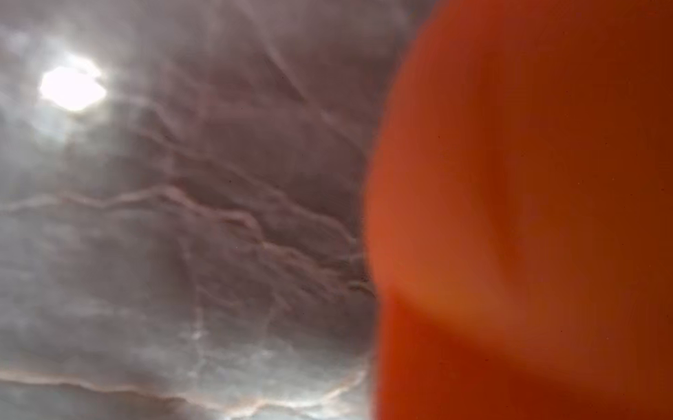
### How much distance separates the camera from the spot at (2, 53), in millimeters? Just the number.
48

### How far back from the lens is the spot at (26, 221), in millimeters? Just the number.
58

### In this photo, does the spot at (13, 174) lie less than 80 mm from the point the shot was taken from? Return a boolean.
true

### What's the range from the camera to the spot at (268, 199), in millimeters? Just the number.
59

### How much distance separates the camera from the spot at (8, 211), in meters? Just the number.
0.057

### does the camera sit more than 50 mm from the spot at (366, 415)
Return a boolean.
true

